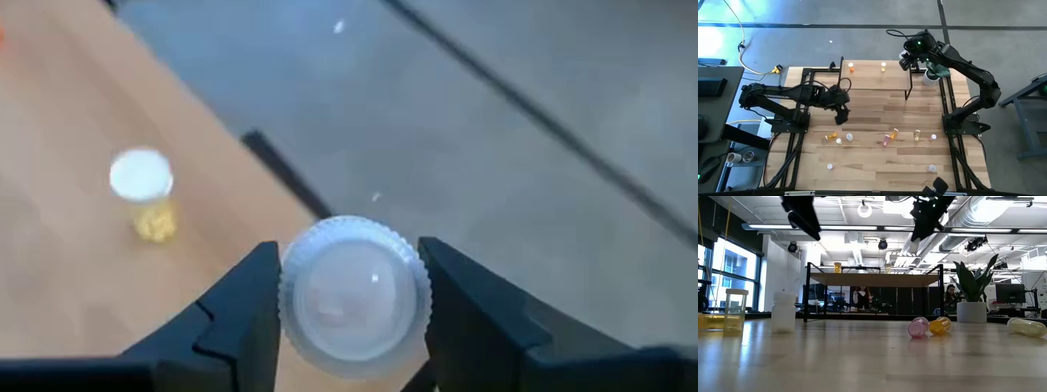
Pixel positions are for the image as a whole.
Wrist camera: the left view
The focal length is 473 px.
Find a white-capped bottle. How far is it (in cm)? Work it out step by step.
Position in the image: (351, 298)
Opposite edges: (355, 216), (355, 376)
Apparent span = 376 - 216 = 160 px
Real span: about 3.2 cm
Depth = focal length * real span / apparent span = 473 * 3.2 / 160 = 9.5 cm
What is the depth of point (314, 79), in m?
1.652
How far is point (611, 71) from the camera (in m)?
1.900
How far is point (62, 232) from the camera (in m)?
0.259
